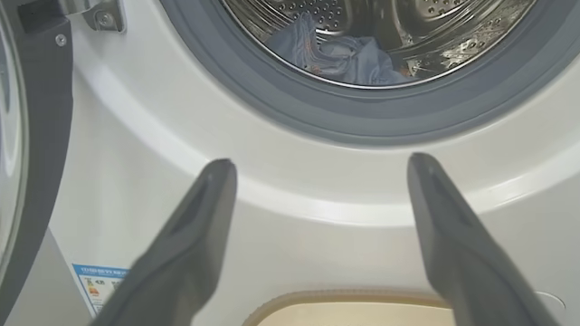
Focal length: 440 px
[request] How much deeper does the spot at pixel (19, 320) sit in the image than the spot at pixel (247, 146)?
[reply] 18.8 cm
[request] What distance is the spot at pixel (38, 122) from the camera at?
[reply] 27.6 cm
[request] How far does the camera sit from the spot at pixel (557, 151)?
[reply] 34.7 cm
